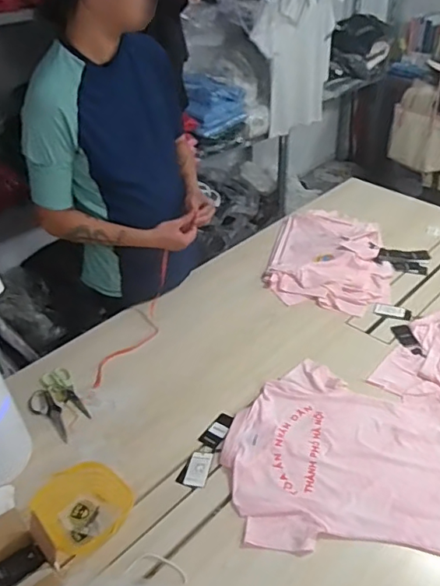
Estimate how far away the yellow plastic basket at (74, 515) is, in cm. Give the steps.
Opposite edges: (46, 538), (122, 478)
Real size ~ 18.3 cm
Apparent size = sqrt((122 - 46)**2 + (538 - 478)**2) = 97 px
Focal length ~ 520 px
Depth = focal length * real size / apparent size = 520 * 18.3 / 97 = 98.1 cm
